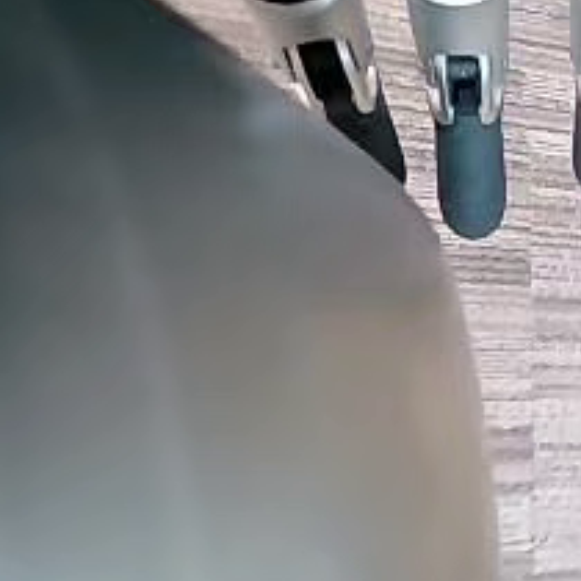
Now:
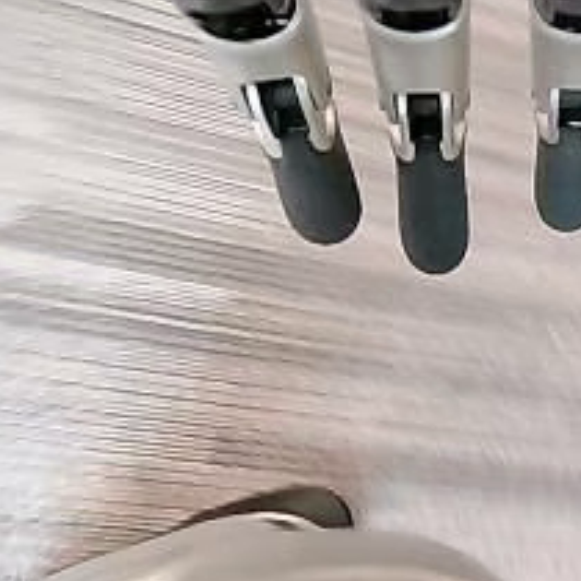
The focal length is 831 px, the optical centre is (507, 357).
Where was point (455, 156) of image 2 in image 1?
on the gripper
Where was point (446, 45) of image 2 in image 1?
moved
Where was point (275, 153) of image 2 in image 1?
moved
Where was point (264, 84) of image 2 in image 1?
on the gripper
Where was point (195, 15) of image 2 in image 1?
on the gripper
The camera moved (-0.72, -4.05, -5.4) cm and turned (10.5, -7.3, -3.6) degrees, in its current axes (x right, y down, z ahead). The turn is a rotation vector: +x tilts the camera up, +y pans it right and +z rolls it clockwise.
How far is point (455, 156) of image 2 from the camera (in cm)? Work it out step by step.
In image 1: it moves with the camera, so can't triangulate
Depth ~ 16.0 cm
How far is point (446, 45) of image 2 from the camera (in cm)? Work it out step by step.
In image 1: it moved, so can't triangulate
Depth ~ 13.0 cm
